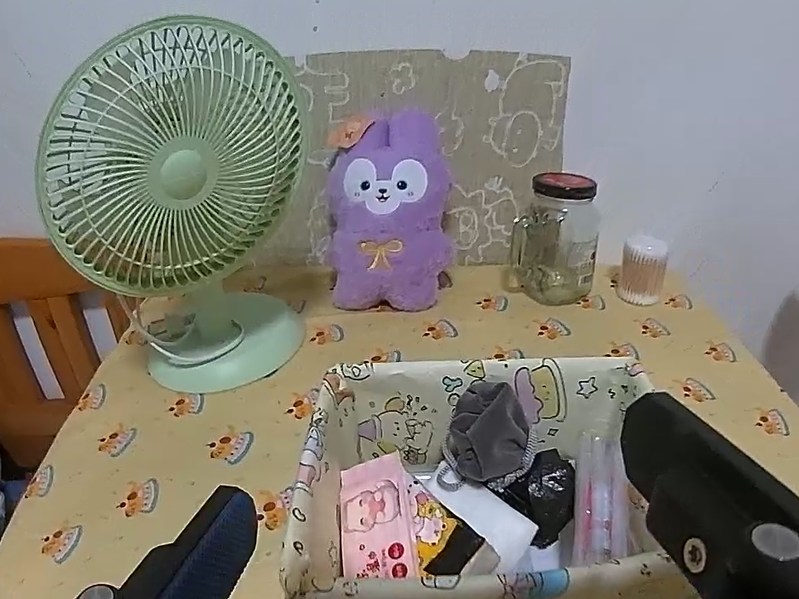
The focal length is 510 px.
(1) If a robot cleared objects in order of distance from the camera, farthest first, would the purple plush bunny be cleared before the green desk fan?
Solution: Yes
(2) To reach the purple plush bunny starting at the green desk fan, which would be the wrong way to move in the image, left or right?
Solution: Left
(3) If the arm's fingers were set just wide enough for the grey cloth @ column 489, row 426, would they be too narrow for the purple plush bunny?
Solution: Yes
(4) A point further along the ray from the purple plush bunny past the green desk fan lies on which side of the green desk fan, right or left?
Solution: Left
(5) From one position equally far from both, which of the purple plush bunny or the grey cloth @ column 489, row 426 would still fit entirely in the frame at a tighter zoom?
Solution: The grey cloth
